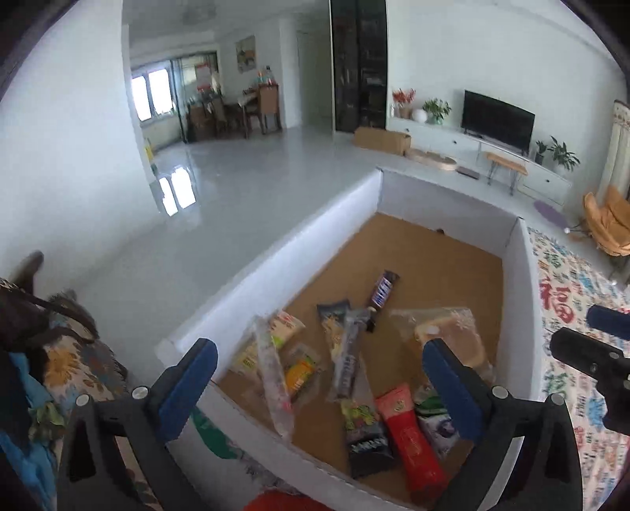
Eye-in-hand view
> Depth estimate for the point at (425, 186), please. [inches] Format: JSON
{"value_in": 15.2}
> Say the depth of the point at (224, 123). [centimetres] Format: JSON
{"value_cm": 341.0}
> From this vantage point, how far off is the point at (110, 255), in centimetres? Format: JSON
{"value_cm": 120.1}
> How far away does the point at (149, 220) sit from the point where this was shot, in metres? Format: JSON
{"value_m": 1.397}
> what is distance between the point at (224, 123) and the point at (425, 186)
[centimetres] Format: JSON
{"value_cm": 426.3}
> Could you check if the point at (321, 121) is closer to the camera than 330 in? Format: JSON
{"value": true}
